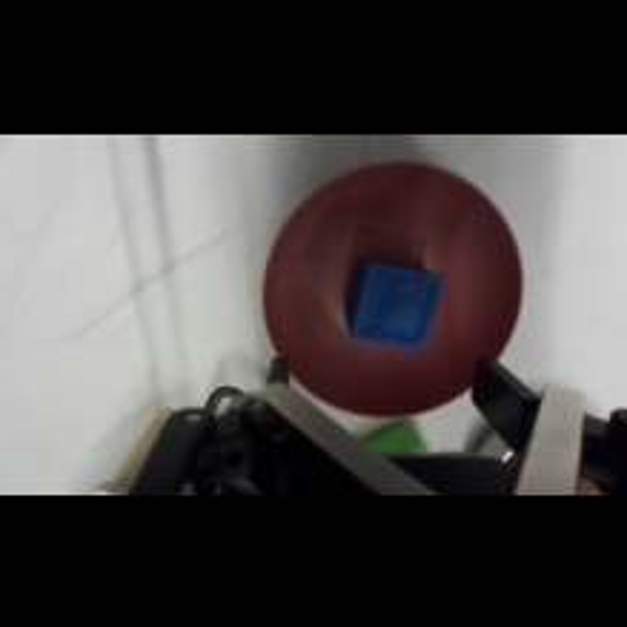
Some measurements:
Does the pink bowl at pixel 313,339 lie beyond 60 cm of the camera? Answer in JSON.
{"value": false}
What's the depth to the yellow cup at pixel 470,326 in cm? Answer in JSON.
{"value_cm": null}
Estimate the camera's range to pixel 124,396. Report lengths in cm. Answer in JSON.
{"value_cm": 31.5}
